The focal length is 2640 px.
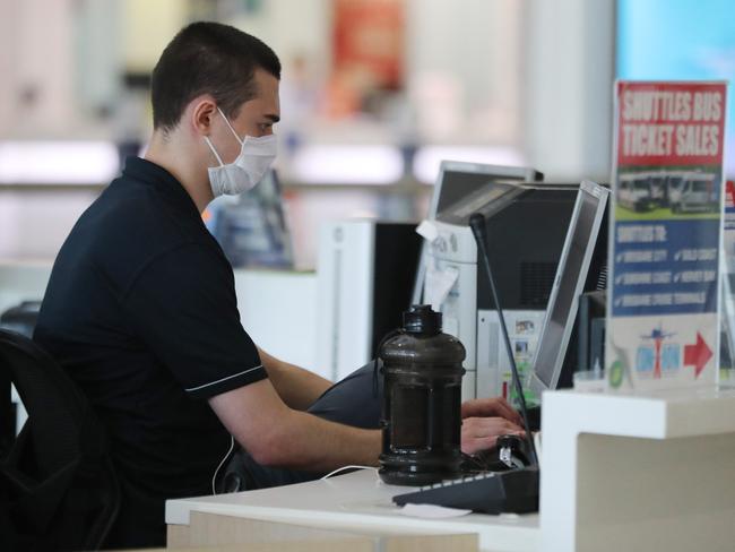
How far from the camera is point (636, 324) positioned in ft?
10.1

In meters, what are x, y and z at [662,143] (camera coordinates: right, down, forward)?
(0.35, -0.16, 3.14)

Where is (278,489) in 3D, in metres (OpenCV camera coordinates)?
(-0.13, 0.32, 3.91)

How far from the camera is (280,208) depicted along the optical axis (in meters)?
9.02

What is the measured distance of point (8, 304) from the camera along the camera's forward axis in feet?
30.3

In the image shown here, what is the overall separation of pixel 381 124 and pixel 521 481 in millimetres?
12301

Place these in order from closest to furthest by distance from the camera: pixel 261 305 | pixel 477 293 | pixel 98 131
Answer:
pixel 477 293
pixel 261 305
pixel 98 131

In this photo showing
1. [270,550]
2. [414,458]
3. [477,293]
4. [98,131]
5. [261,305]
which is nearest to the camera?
[270,550]

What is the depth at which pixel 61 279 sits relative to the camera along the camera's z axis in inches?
171

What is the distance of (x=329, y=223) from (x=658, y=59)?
6236 mm

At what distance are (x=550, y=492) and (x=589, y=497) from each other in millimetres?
56

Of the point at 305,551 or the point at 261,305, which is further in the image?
the point at 261,305

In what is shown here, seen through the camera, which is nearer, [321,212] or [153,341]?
[153,341]

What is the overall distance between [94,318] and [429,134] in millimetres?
11533

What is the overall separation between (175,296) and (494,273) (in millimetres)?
1132

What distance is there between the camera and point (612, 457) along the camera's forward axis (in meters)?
3.26

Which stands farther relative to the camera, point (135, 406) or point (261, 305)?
point (261, 305)

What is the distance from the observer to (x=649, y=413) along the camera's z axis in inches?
117

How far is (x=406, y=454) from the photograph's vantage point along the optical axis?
155 inches

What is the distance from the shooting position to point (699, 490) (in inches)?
139

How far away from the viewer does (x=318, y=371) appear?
26.7 feet

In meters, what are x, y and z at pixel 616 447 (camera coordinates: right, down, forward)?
(0.31, 0.21, 3.27)

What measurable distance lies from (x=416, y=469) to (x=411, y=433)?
0.08 meters
